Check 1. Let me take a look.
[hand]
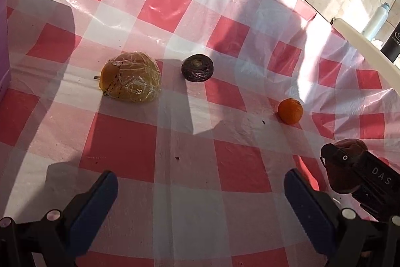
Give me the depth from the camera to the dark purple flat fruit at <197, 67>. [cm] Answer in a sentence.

In this image, the depth of the dark purple flat fruit at <197, 67> is roughly 23.7 centimeters.

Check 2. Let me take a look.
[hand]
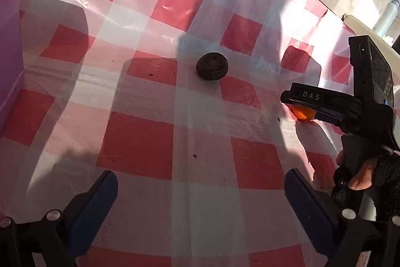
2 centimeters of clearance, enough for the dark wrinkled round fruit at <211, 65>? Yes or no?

no

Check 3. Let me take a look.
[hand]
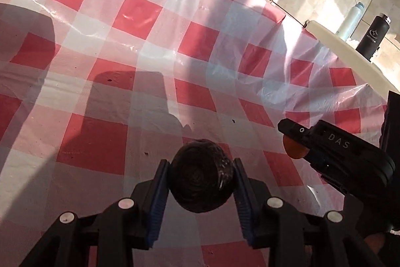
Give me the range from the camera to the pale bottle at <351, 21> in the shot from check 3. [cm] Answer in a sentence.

In camera coordinates, the pale bottle at <351, 21> in the shot from check 3 has a depth of 49.9 centimeters.

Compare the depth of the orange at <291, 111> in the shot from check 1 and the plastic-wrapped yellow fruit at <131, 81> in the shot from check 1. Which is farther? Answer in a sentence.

Between the orange at <291, 111> in the shot from check 1 and the plastic-wrapped yellow fruit at <131, 81> in the shot from check 1, the more distant from the lens is the orange.

